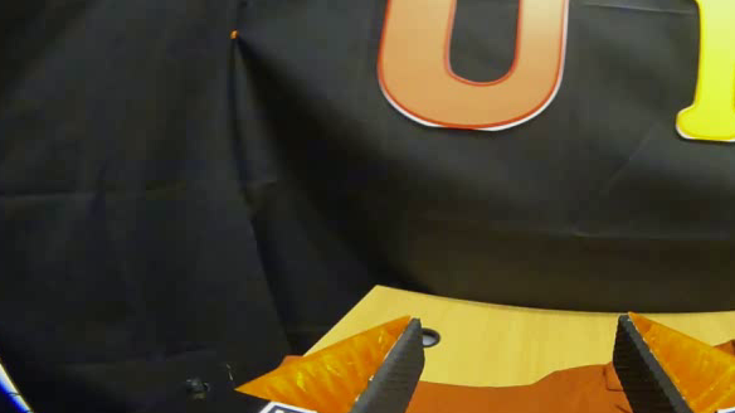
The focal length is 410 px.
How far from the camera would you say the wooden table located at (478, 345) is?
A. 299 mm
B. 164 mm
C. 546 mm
C
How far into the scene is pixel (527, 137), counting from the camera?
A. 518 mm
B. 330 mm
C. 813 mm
A
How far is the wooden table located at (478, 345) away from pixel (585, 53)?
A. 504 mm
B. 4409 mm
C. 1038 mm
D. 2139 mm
A
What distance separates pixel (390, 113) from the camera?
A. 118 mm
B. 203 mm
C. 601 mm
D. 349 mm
C
